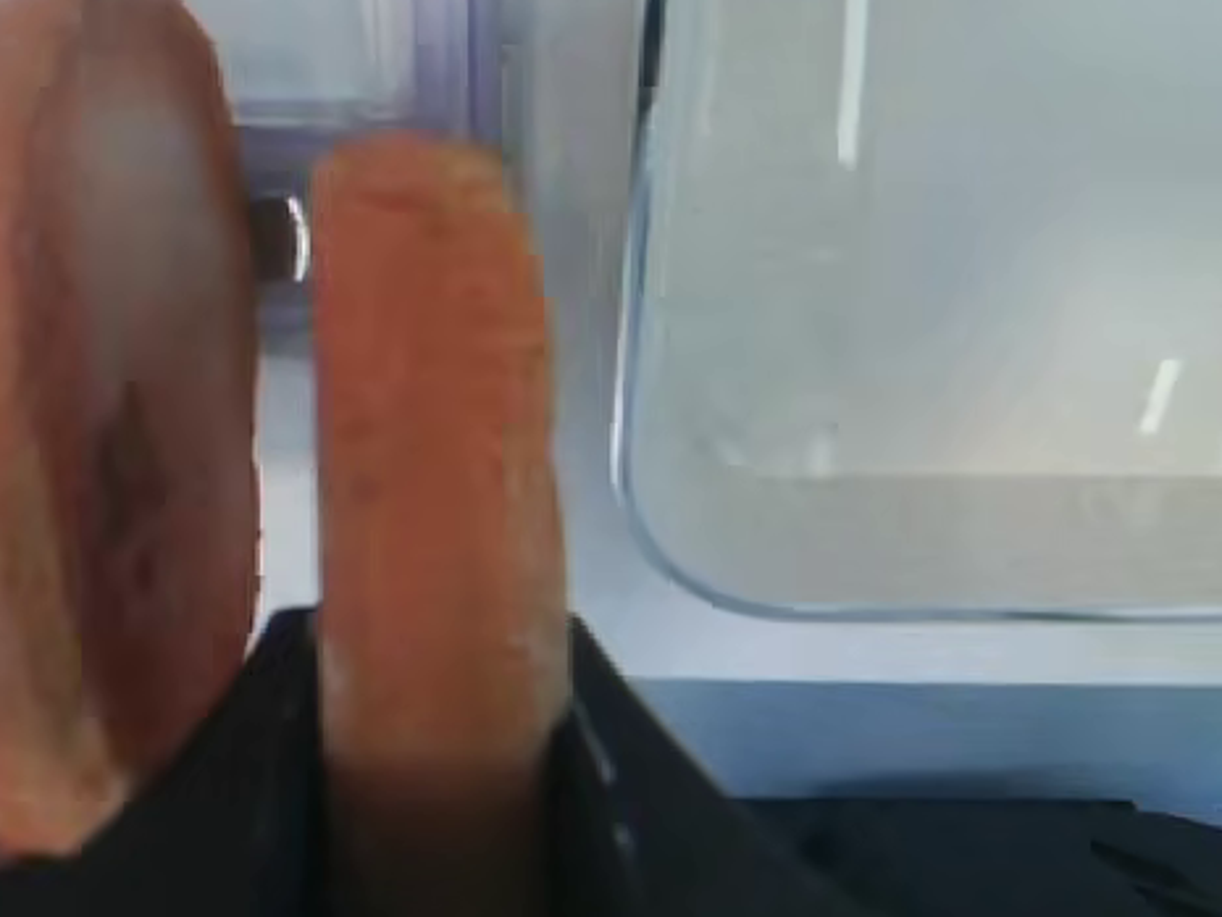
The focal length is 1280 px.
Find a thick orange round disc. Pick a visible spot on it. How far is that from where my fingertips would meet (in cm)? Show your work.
Where the fingertips would meet: pixel (431, 662), depth ≈ 12.1 cm
Thick orange round disc: pixel (429, 400), depth ≈ 9.3 cm
Ahead = object depth - fingertip depth = 9.3 - 12.1 = -2.8 cm
Right of the fingertips ≈ 0.0 cm
Down from the fingertips ≈ -2.5 cm
Distance = √(ahead² + right² + down²) = √((-2.8)² + 0.0² + (-2.5)²) = 3.8 cm
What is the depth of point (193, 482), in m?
0.143
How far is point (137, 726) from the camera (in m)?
0.120
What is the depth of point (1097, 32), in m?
0.172
